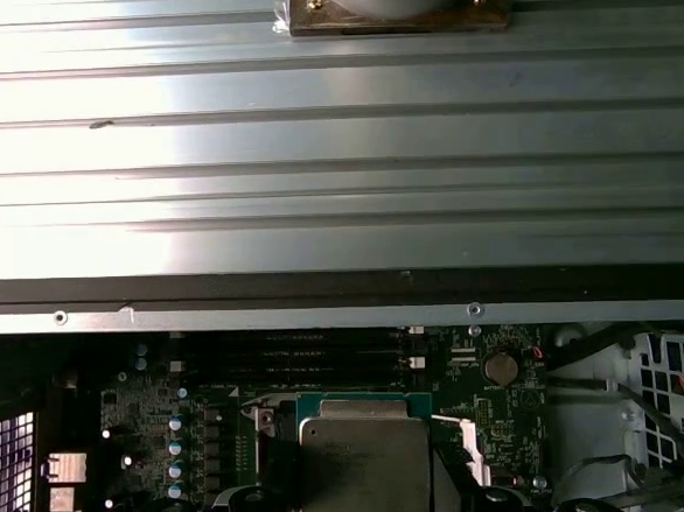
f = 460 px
**Question:** From the camera, how far is the spot at x=504, y=433?
**Answer:** The spot at x=504, y=433 sits about 28.8 cm away.

**Question:** I need the actual distance from the cpu located at x=367, y=464 to the spot at x=182, y=301, not the on-screen one.
**Answer:** Estimated: 7.8 cm.

**Question:** Roughly how far is the spot at x=643, y=22 from the spot at x=125, y=153 in the actual scene?
**Answer:** About 39.8 cm.

**Question:** camera distance: the cpu located at x=367, y=464 less than the spot at x=643, y=22? Write 1 for yes and 0 for no.
**Answer:** 1

**Question:** Measure how far the spot at x=332, y=133 and the spot at x=504, y=433 are from each other.
**Answer:** About 23.5 cm, straight-line.

**Question:** Tell me how far it is between the spot at x=189, y=490 and the spot at x=482, y=381.
**Answer:** 19.8 cm

**Question:** How far from the camera would you say the spot at x=482, y=381 is?
**Answer:** Roughly 29.2 cm.

**Question:** So how far away from us is the spot at x=182, y=301 in this picture?
**Answer:** About 15.1 cm.

